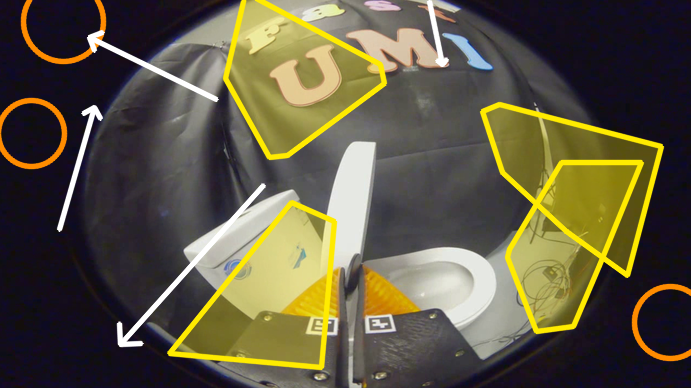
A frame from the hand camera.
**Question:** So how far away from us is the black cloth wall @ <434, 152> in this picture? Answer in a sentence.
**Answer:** It's roughly 0.519 m from the lens.

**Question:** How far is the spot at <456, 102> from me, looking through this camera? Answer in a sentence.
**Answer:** The camera is 0.444 m from the spot at <456, 102>.

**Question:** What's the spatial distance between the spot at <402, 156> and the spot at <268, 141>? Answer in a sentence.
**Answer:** It comes to 0.480 m.

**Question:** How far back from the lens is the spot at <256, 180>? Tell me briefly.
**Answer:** Roughly 0.617 m from the viewpoint.

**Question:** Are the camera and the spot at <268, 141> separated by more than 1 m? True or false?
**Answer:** false

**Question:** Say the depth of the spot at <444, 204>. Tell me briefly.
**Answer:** Estimated at 0.566 m.

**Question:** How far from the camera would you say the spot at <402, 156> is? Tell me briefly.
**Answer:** Depth: 0.544 m.

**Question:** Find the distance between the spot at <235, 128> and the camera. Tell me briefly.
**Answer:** 0.555 m, roughly.

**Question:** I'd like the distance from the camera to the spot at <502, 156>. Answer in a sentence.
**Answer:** That's 0.459 m.

